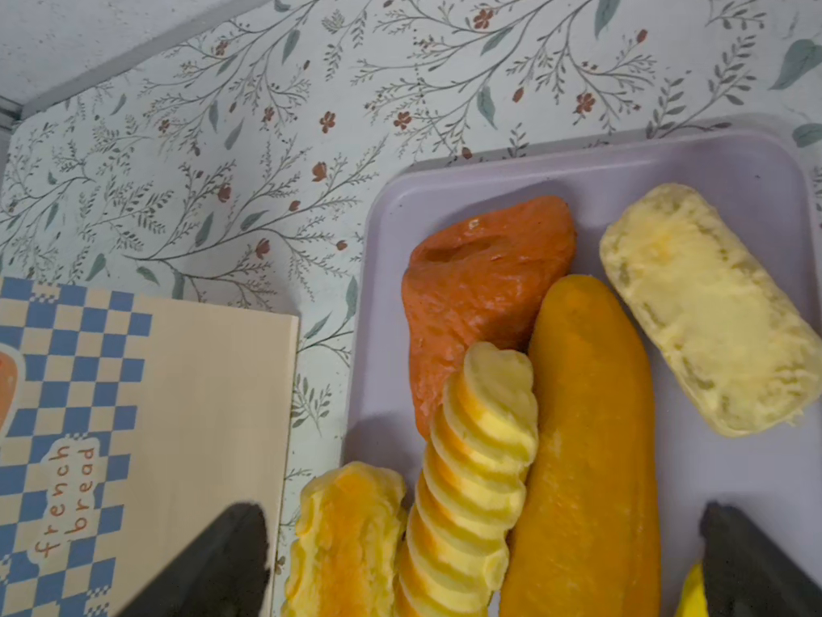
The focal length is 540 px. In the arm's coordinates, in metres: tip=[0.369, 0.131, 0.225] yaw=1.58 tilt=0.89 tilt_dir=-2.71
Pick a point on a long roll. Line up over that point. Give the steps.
Long roll: pixel (588, 445)
Going straight down, the gripper lands at: (655, 463)
Error right in the picture ≈ -0.024 m
Error up in the picture ≈ 0.007 m
Picture right, in the arm's axes = (cos(yaw), sin(yaw)) = (cos(1.58), sin(1.58)) = (-0.009, 1.000)
Picture up, in the arm's axes = (-sin(yaw), cos(yaw)) = (-1.000, -0.009)
Move = error right × picture right + error up × picture up = -0.024 × (-0.009, 1.000) + 0.007 × (-1.000, -0.009) = (-0.007, -0.024) m
Target = tip + move = (0.369, 0.131) + (-0.007, -0.024) = (0.362, 0.107) m
Length of the move = √((-0.007)² + (-0.024)²) = 0.025 m
Lined up to begin with (within 0.02 m)? 0.025 ≥ 0.02, so no
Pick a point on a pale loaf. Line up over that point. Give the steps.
Pale loaf: pixel (714, 311)
Going straight down, the gripper lands at: (655, 463)
Error right in the picture ≈ 0.034 m
Error up in the picture ≈ 0.059 m
Picture right, in the arm's axes = (cos(yaw), sin(yaw)) = (cos(1.58), sin(1.58)) = (-0.009, 1.000)
Picture up, in the arm's axes = (-sin(yaw), cos(yaw)) = (-1.000, -0.009)
Move = error right × picture right + error up × picture up = 0.034 × (-0.009, 1.000) + 0.059 × (-1.000, -0.009) = (-0.059, 0.033) m
Target = tip + move = (0.369, 0.131) + (-0.059, 0.033) = (0.310, 0.164) m
Length of the move = √((-0.059)² + 0.033²) = 0.068 m
Lined up to begin with (within 0.02 m)? 0.068 ≥ 0.02, so no
